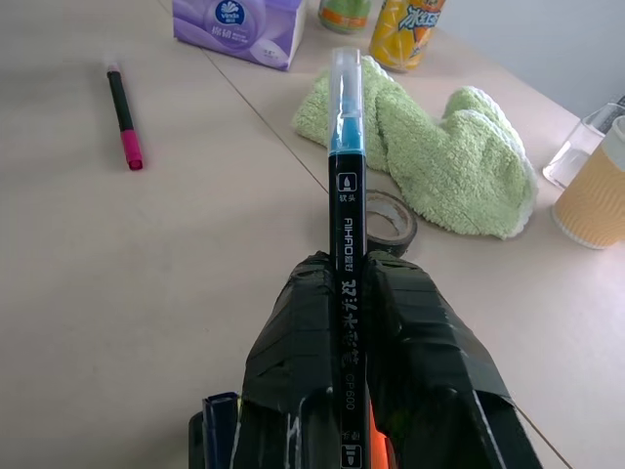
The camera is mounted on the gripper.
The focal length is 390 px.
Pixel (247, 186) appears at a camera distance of 26.8 cm.
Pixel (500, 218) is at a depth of 27.5 cm.
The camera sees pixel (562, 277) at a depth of 26.9 cm.
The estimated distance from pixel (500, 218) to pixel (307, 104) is 17.1 cm.
